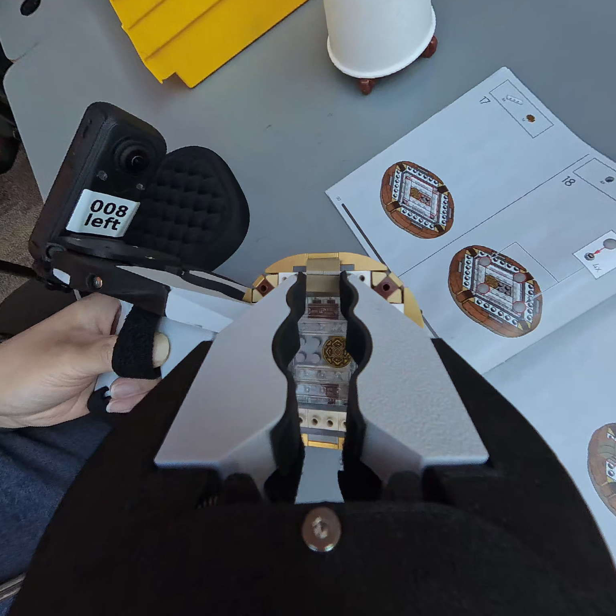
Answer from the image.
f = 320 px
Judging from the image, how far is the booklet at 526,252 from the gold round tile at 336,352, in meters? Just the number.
0.161
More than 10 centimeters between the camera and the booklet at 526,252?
yes
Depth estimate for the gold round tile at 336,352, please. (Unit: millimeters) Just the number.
162
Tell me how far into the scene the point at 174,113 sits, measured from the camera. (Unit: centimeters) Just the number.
35.0
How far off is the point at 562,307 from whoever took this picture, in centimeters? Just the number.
20.2
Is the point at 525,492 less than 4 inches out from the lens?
yes
